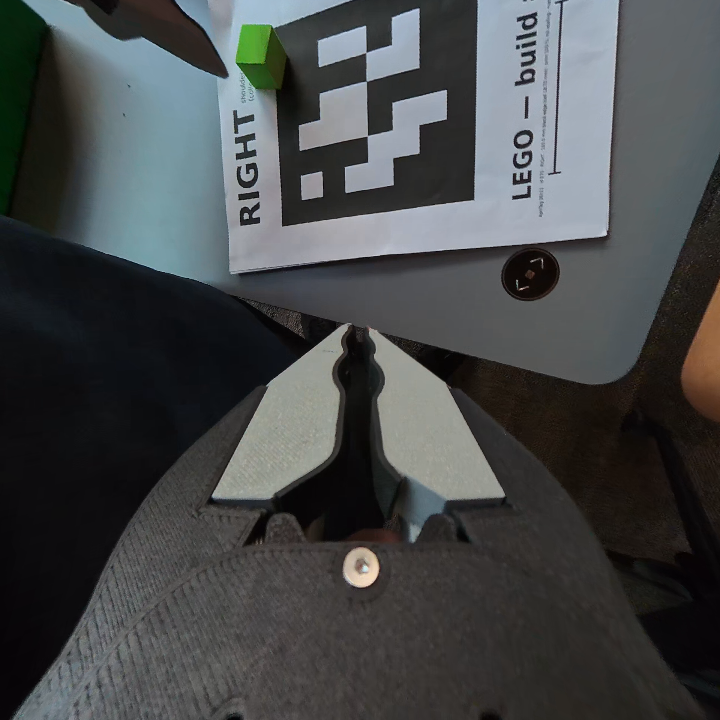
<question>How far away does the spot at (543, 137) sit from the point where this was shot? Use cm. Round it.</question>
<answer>about 19 cm</answer>
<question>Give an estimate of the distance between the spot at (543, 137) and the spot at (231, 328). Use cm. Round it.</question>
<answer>about 24 cm</answer>
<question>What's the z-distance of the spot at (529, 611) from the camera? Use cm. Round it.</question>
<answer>about 5 cm</answer>
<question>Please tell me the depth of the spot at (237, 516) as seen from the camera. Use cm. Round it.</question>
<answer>about 6 cm</answer>
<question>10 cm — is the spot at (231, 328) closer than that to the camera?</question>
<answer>no</answer>
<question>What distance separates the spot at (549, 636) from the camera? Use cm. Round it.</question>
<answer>about 4 cm</answer>
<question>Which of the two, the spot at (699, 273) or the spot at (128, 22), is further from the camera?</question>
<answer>the spot at (699, 273)</answer>
